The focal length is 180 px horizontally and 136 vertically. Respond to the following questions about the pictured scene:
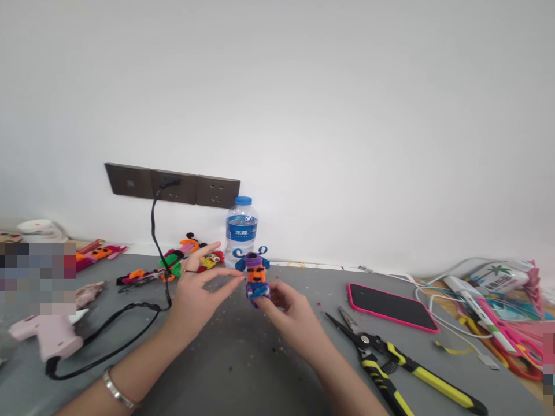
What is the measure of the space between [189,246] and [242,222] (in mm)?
173

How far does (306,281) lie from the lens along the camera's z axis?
1.358 feet

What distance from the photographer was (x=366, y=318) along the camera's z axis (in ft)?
1.161

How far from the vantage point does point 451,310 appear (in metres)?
0.432

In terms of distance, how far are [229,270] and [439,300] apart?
491 mm

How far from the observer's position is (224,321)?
290 millimetres

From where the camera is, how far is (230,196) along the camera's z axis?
1.147 ft

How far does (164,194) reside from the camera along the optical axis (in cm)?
34.3

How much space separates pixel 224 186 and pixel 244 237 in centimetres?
13.9

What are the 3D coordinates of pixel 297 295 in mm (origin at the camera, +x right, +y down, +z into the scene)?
(27, 166, 262)

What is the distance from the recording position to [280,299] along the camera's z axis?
302mm

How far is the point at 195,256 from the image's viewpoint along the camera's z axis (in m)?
0.264

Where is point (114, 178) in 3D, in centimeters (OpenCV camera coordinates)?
(-31.2, -7.6, 31.4)

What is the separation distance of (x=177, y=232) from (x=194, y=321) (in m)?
0.266

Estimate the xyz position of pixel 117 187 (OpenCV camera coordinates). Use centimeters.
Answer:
(-31.8, -5.5, 32.4)

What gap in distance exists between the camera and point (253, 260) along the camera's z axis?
275 mm
